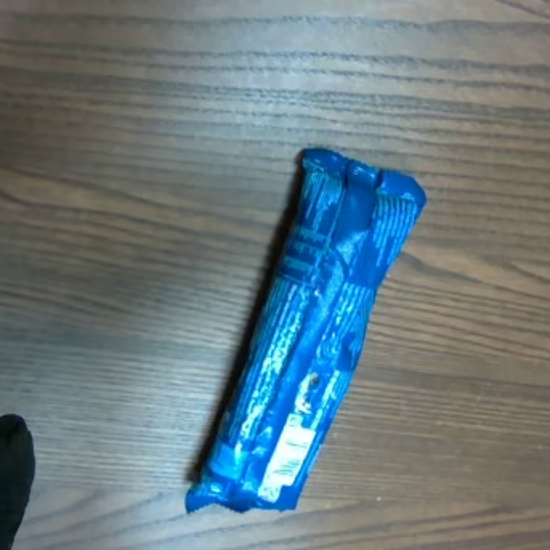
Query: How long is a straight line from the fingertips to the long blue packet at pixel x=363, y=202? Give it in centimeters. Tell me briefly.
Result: About 15.7 centimetres.
